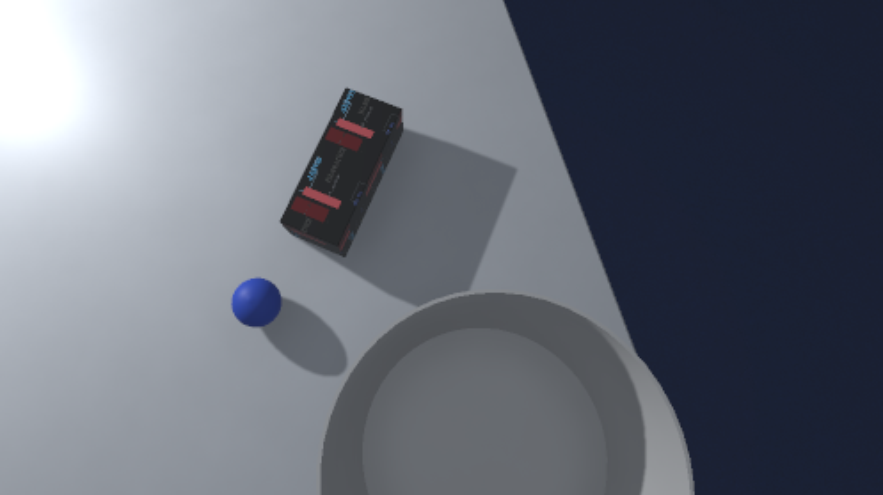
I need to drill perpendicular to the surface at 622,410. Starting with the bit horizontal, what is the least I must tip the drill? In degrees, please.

12°

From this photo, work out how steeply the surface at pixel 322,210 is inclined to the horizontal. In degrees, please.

0°

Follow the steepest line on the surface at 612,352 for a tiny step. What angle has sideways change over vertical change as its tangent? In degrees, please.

3°

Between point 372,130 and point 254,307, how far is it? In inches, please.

6.7 in

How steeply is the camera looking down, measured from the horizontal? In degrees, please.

78°

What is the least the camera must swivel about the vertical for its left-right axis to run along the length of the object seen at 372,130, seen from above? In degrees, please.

68°

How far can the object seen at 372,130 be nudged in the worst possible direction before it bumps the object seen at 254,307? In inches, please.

1.7 in

